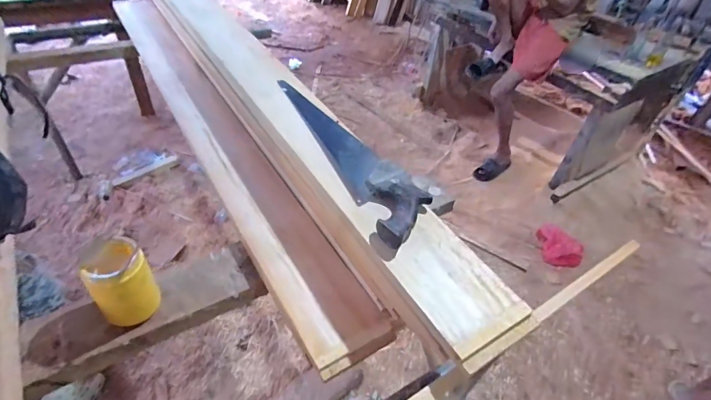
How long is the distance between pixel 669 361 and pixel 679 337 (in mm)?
122

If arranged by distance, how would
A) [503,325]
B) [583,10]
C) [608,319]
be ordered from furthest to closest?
1. [583,10]
2. [608,319]
3. [503,325]

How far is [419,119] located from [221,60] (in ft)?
6.299

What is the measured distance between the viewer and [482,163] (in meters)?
2.410

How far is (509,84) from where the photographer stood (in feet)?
6.801

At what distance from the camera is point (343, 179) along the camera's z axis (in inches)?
30.16

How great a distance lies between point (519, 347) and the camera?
1.613 m

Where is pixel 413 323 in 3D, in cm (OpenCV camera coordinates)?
(9.2, 19.8, 62.2)

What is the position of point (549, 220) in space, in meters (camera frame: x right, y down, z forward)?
(1.054, 0.111, 2.110)

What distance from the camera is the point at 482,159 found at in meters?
2.440

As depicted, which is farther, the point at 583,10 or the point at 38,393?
the point at 583,10

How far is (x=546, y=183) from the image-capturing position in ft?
7.406

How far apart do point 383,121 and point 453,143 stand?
1.699 ft

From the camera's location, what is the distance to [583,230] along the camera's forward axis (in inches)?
87.89

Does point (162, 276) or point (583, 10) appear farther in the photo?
point (583, 10)

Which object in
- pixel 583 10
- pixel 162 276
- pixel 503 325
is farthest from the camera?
pixel 583 10

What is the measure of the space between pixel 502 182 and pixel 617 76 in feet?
2.506

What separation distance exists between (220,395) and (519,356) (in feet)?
3.846

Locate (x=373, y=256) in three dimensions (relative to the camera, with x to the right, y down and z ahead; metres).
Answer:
(0.029, 0.094, 0.647)

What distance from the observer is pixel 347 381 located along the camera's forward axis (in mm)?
1420

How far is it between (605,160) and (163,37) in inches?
96.78

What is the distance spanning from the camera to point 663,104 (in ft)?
7.532

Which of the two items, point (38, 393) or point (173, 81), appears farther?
point (173, 81)
